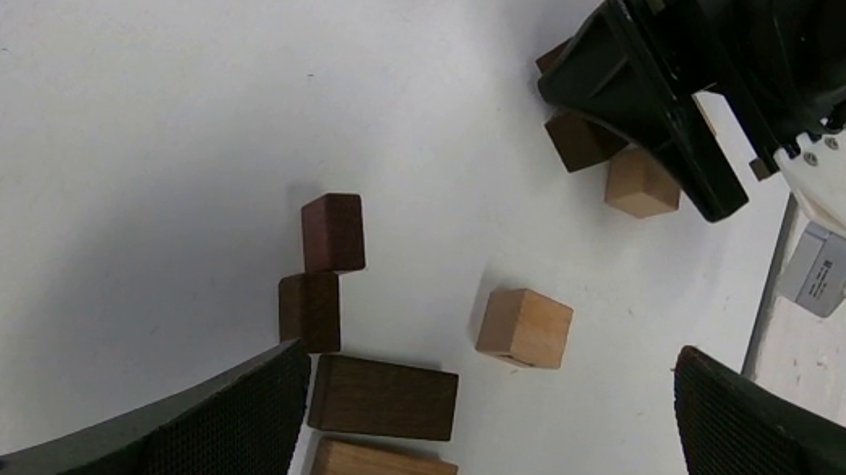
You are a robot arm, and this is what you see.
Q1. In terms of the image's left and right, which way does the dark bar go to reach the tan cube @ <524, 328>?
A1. right

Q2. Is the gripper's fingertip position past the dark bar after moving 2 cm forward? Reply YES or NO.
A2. NO

